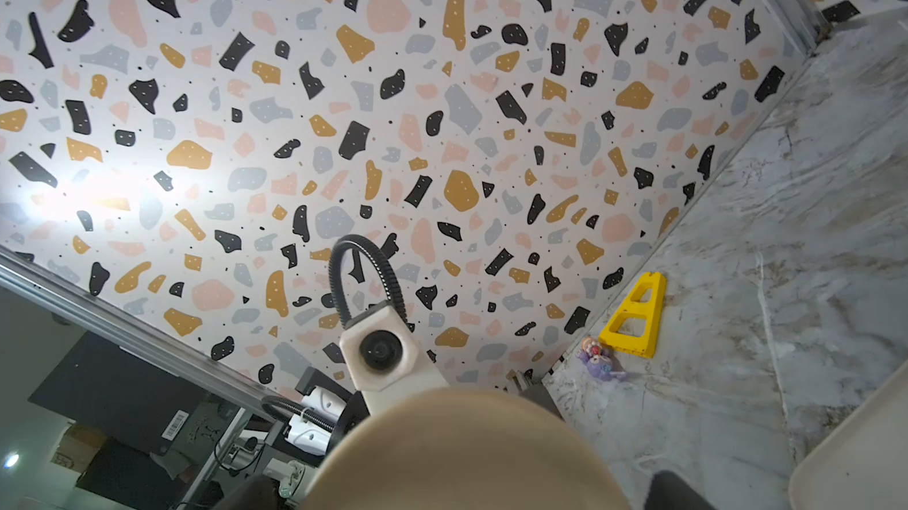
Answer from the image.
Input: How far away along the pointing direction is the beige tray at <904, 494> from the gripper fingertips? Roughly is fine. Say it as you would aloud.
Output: twelve centimetres
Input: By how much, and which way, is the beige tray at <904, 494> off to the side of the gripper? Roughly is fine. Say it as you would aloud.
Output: right by thirty-two centimetres
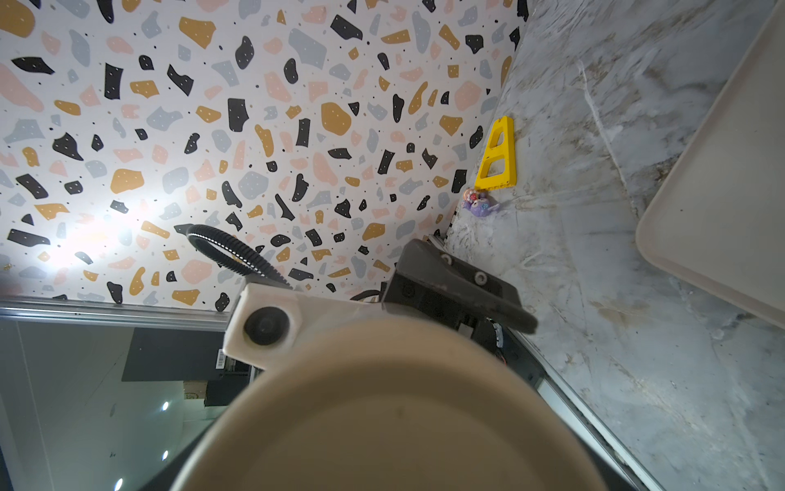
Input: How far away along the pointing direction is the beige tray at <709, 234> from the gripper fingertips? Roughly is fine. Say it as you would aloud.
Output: sixteen centimetres
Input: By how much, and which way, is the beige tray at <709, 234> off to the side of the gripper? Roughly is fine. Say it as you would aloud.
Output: right by twenty-nine centimetres
